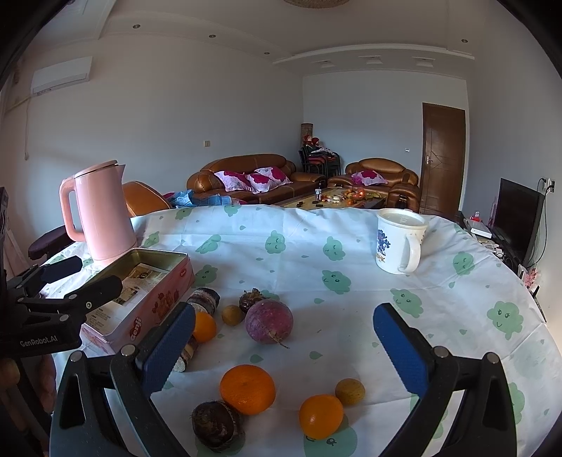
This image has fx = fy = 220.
Prompt: Sliding the purple round fruit seen at (x=270, y=318) straight sideways in the image until it meets the pink kettle, which direction would it travel: right or left?
Response: left

Prompt: If a divider were set up midway between the purple round fruit seen at (x=270, y=318) and the white mug, which compartment would the purple round fruit seen at (x=270, y=318) end up in, from the camera's view: left or right?
Response: left

Prompt: From the viewpoint of someone facing the lens, which side is the white mug on when compared to the pink kettle, left or right?
Response: left

Prompt: If you rotated this photo by 180 degrees, would the white mug be the higher of the two, compared with the purple round fruit seen at (x=270, y=318)?
Response: no

Prompt: In a depth map coloured red for near and blue for far, would the pink kettle be bluer than the purple round fruit seen at (x=270, y=318)?
Response: yes

